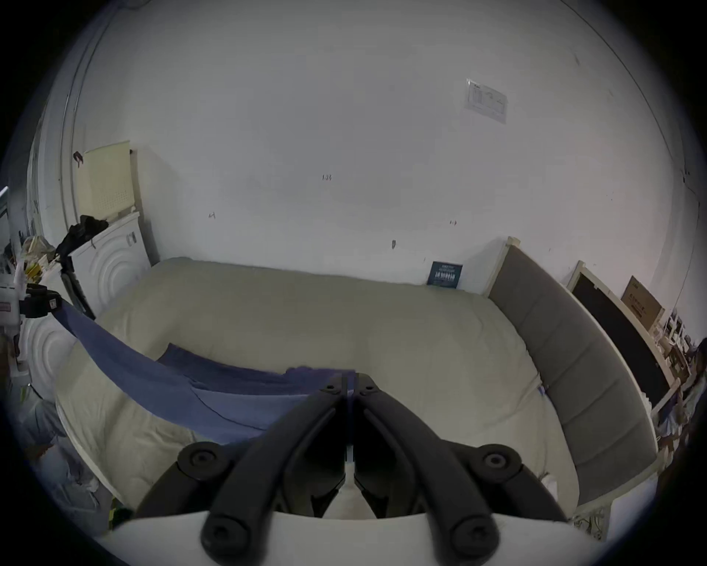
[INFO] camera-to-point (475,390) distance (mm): 521
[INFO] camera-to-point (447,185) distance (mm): 857
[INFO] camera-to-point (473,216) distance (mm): 923
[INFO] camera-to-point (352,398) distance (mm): 85
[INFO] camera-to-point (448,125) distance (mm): 705
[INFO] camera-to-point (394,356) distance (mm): 639
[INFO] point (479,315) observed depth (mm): 832
